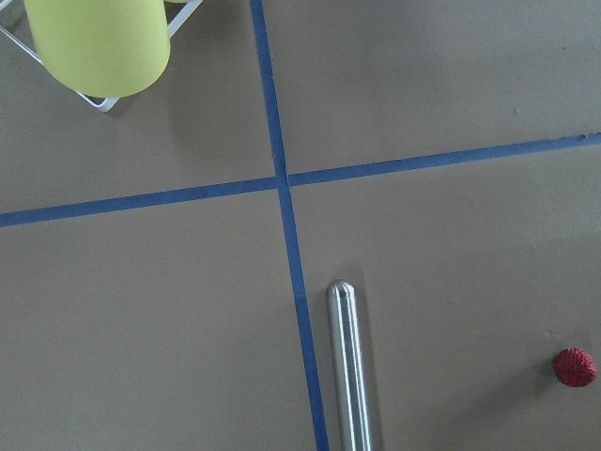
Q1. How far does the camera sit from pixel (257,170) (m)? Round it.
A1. 0.34

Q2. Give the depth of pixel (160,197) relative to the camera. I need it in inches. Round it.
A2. 13

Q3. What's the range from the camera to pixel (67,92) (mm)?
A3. 331

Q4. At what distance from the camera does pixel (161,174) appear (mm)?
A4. 337

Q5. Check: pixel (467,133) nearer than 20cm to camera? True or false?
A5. False

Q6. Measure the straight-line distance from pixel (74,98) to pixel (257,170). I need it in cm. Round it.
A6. 15

